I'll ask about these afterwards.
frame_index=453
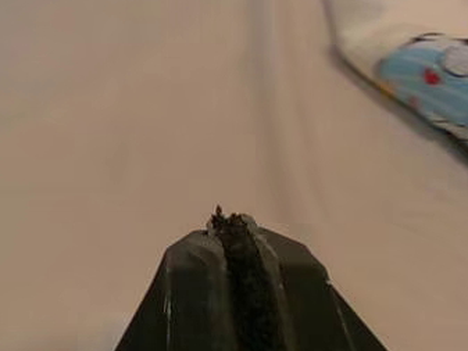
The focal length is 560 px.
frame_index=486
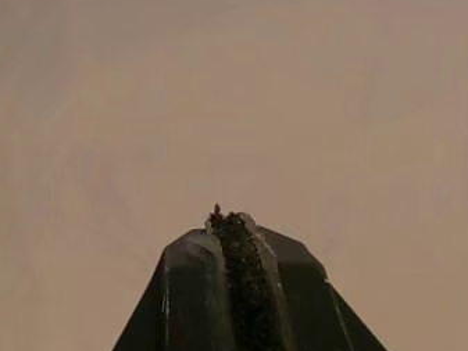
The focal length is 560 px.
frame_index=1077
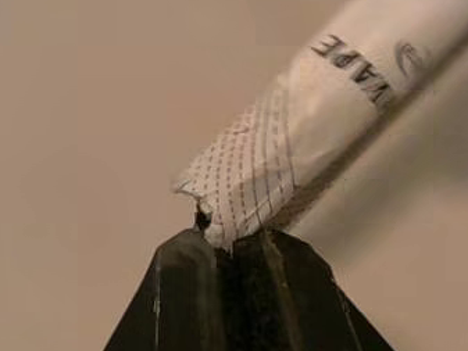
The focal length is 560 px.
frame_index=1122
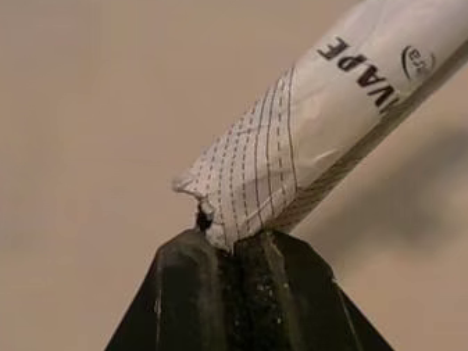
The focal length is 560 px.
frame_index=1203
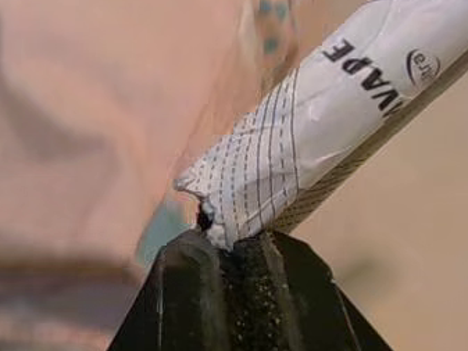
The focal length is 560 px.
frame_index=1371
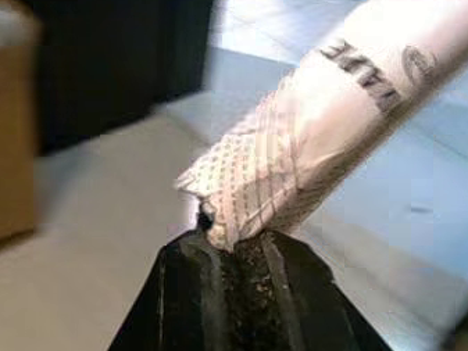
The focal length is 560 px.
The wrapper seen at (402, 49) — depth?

9.7 centimetres

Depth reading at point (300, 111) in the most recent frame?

9.6 centimetres

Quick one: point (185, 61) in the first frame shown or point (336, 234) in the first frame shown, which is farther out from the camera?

point (185, 61) in the first frame shown

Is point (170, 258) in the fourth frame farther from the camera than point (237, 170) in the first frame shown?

no

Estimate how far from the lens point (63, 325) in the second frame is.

40.3 centimetres

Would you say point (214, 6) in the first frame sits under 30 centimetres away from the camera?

no

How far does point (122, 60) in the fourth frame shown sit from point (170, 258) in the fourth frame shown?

20.7 centimetres

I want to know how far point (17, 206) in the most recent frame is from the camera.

86.6 centimetres

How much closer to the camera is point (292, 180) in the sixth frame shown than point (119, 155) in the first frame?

33.4 centimetres

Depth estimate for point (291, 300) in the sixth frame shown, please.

7.2 centimetres

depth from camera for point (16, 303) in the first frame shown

35.1 centimetres

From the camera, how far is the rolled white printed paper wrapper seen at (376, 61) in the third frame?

9.3 centimetres

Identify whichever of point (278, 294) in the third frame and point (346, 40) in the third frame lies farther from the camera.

point (346, 40) in the third frame

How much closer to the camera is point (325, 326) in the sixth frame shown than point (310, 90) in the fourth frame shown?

2.3 centimetres

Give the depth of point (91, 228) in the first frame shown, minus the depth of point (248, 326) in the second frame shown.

31.7 centimetres

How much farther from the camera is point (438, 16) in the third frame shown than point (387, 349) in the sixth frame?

2.4 centimetres

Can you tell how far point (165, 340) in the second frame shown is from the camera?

6.7 centimetres

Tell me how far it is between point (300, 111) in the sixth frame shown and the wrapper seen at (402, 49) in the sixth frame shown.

1.9 centimetres

